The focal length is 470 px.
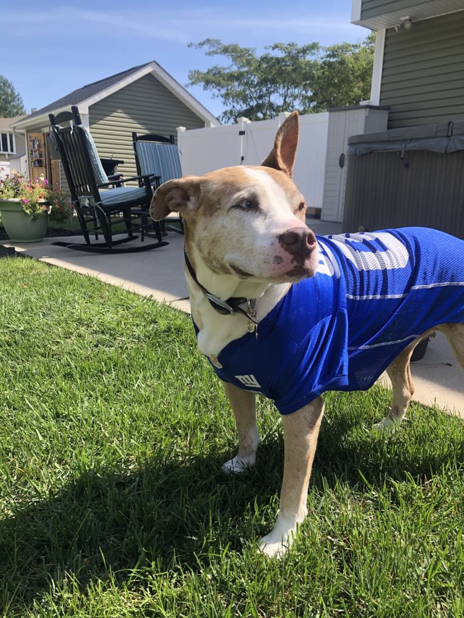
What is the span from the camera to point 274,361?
4.92 feet

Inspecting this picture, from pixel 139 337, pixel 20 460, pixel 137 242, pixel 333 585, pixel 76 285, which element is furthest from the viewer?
pixel 137 242

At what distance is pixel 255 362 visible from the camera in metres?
1.52

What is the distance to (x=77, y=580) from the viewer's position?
1467 millimetres

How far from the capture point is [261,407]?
248 cm

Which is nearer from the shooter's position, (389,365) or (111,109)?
(389,365)

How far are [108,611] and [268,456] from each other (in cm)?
93

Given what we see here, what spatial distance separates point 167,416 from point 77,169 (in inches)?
216

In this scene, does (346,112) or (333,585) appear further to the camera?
(346,112)

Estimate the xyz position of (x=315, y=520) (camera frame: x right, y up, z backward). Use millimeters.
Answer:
(300, -758, -1663)

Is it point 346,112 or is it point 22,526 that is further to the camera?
point 346,112

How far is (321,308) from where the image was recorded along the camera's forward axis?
1.58 metres

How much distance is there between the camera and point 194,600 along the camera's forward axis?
137 cm

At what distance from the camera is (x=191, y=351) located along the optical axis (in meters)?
3.05

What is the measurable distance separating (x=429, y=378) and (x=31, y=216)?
21.2 ft

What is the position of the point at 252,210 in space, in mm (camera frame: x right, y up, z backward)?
(64, 310, -1459)

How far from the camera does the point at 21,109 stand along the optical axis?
262ft

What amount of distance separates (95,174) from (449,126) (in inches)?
179

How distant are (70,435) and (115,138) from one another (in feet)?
55.9

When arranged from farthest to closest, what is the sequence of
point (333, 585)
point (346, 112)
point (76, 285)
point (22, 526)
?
point (346, 112) → point (76, 285) → point (22, 526) → point (333, 585)

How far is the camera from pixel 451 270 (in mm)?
1821

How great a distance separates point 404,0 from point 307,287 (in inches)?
347

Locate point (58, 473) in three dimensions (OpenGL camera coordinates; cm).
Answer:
(-72, -68, -192)
